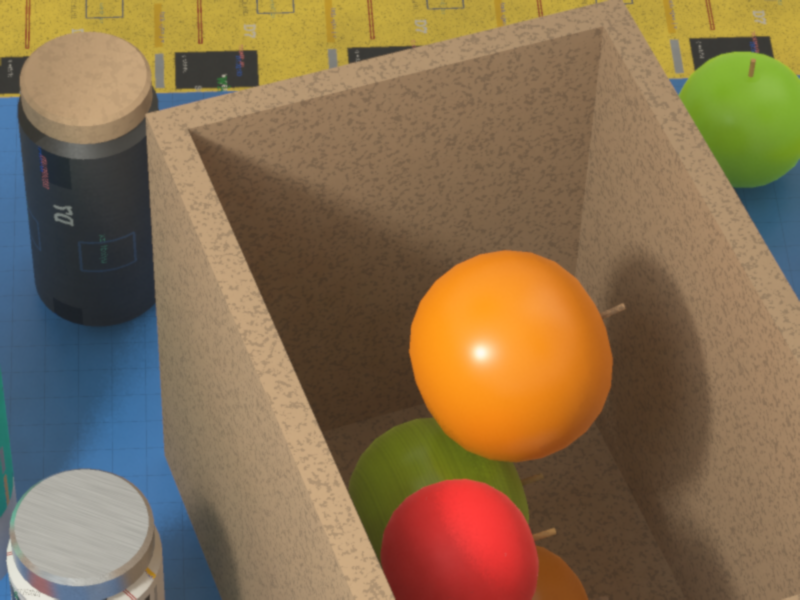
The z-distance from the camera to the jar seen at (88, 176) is 1.28 metres.
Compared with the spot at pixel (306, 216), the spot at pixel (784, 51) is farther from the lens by 1.49 metres.
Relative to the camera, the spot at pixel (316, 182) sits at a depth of 1.19 metres.
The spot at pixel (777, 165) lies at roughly 1.40 metres from the camera.
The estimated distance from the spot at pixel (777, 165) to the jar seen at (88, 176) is 0.33 metres.
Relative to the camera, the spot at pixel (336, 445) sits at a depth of 1.32 metres.
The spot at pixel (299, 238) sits 1.22 metres from the camera.
